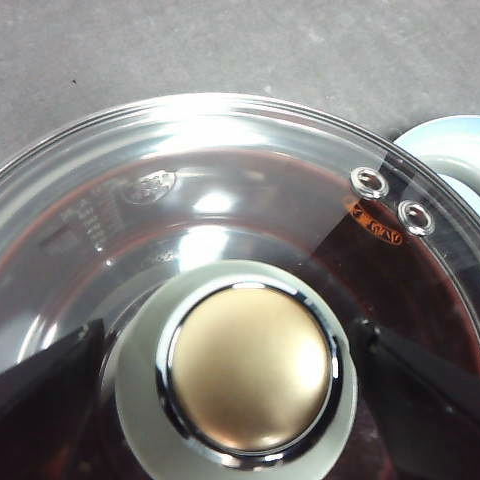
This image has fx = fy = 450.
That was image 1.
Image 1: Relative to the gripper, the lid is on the left.
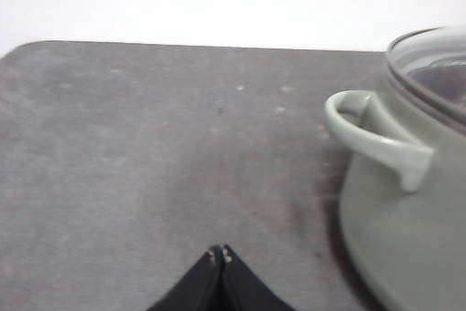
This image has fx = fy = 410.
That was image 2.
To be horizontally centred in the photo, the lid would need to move left.
